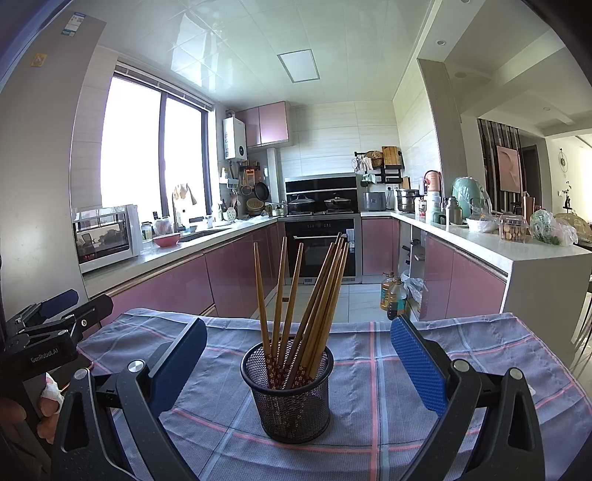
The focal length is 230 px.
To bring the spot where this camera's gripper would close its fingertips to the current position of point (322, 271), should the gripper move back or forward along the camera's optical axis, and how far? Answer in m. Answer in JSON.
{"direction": "forward", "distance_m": 0.112}

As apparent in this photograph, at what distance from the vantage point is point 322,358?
0.211 m

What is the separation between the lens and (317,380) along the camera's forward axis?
0.168 meters

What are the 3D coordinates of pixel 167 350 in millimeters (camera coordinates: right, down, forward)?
(-53, 39, 77)

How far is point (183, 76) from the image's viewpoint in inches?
54.78

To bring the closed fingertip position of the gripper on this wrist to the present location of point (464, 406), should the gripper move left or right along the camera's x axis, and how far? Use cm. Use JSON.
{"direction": "right", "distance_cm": 5.0}

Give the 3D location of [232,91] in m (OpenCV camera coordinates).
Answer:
(-0.702, -1.790, 1.918)

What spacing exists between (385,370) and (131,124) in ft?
6.637

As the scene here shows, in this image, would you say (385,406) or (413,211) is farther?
(413,211)

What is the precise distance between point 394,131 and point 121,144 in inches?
115.82

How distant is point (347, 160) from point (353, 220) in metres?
0.923

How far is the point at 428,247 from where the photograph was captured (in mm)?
1159

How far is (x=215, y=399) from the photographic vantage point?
24.8 centimetres

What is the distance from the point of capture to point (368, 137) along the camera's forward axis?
2511 mm

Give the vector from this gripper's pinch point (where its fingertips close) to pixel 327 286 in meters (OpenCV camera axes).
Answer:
(0.030, -0.006, 0.099)

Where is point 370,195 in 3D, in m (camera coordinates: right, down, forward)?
(0.799, -0.665, 2.317)

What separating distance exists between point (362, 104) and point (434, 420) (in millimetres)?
3188

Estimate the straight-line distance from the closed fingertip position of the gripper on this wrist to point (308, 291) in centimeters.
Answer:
228.7

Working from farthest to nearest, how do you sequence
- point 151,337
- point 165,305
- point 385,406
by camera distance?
point 165,305 > point 151,337 > point 385,406

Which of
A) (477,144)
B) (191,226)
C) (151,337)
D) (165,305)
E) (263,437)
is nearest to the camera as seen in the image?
(263,437)

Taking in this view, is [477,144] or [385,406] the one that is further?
[477,144]

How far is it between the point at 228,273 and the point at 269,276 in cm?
85.8

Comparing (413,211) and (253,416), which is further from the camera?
(413,211)

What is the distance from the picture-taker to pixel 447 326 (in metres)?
0.332

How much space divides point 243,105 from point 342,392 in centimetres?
301.5

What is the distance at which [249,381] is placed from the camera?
0.564 ft

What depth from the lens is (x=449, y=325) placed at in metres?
0.332
